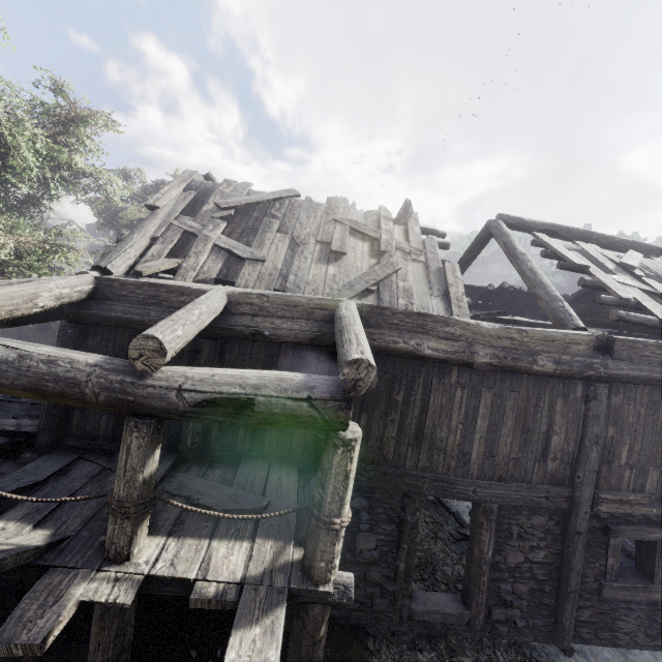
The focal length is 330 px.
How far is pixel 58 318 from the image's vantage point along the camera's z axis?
7910 millimetres

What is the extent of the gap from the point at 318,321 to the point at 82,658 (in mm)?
6202

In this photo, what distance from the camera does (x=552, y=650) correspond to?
7.20 metres

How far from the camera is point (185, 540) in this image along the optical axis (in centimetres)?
414

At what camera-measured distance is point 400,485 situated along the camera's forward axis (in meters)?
6.06

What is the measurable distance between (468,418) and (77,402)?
5.90 metres

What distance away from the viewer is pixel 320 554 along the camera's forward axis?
149 inches

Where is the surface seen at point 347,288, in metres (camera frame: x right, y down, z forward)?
(0.34, -0.91, 6.98)

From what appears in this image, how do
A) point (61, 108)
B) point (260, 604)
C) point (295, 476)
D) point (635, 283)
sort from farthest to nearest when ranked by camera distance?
point (61, 108), point (635, 283), point (295, 476), point (260, 604)

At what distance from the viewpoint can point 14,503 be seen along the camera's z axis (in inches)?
177

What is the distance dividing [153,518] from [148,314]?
3.11 meters

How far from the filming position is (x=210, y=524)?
444 cm

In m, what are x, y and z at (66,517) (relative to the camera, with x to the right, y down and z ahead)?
(-3.40, 2.40, 4.25)

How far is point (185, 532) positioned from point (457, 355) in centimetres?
492

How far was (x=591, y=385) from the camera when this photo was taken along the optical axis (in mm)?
6082

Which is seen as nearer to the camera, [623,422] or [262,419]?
[262,419]

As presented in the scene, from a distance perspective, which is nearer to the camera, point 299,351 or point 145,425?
point 145,425

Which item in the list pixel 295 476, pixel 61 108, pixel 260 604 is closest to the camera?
pixel 260 604

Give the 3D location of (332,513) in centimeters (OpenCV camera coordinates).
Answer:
(2, 206, 373)

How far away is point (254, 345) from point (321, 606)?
3730 mm

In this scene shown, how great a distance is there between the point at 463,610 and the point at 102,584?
20.9ft

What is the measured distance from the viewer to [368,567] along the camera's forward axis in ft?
20.4

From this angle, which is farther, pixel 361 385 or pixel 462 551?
pixel 462 551
